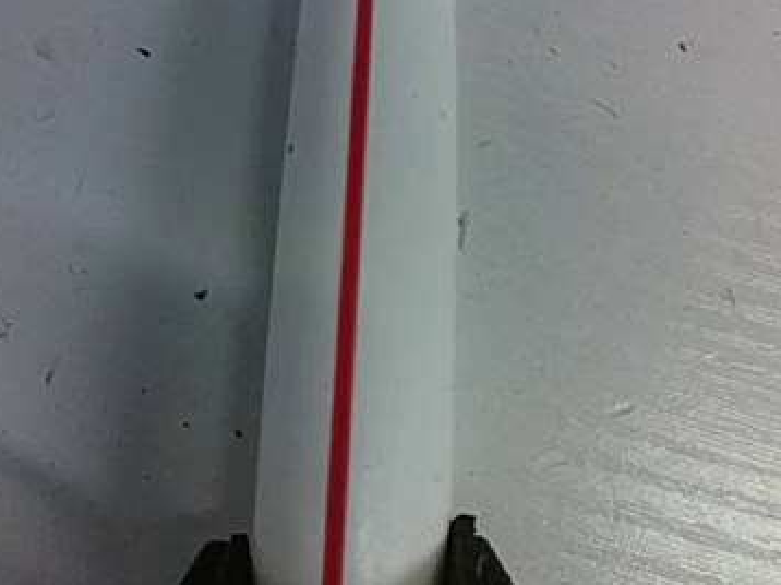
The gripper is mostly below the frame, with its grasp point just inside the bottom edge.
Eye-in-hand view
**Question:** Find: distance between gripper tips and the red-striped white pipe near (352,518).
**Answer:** Approx. 0.8 centimeters.

